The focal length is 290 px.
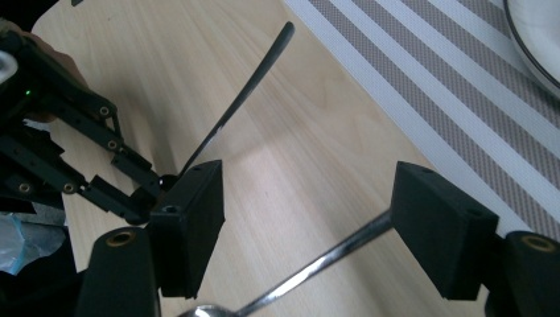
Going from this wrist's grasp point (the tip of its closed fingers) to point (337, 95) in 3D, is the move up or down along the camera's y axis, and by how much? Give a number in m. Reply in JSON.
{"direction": "up", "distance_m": 0.050}

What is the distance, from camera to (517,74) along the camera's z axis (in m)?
0.16

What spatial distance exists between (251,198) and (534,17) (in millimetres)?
196

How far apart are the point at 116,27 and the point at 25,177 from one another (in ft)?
0.67

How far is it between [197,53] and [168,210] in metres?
0.22

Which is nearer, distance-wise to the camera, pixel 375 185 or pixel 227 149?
pixel 375 185

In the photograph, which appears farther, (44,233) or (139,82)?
(44,233)

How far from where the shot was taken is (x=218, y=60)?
244 mm

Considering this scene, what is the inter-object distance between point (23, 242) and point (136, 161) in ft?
3.59

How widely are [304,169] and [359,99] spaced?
60 millimetres

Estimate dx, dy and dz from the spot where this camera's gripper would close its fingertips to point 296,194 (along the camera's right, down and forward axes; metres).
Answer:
(0.002, 0.017, 0.076)

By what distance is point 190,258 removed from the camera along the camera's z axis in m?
0.07

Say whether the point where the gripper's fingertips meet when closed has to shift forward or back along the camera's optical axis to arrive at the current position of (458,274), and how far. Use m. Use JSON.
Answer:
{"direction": "back", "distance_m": 0.042}

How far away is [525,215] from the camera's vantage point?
0.473 feet

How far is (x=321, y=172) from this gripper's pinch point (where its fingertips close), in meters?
0.08

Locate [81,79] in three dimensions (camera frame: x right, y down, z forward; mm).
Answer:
(-137, -54, 196)

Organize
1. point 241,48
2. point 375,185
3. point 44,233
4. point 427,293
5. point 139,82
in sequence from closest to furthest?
point 427,293
point 375,185
point 241,48
point 139,82
point 44,233

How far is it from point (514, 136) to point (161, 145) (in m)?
0.24

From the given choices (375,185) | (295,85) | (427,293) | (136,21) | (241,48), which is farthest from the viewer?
(136,21)

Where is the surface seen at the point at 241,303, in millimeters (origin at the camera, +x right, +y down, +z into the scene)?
(-24, 91, 180)

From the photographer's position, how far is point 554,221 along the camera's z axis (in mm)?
140

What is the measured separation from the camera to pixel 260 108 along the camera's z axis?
21.6 cm

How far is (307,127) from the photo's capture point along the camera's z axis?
0.20 meters

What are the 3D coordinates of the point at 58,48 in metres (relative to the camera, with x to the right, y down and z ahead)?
(-0.260, -0.130, 0.336)

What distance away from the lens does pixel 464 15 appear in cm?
18.4

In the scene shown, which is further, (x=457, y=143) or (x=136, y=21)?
(x=136, y=21)

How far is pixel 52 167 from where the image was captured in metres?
0.18
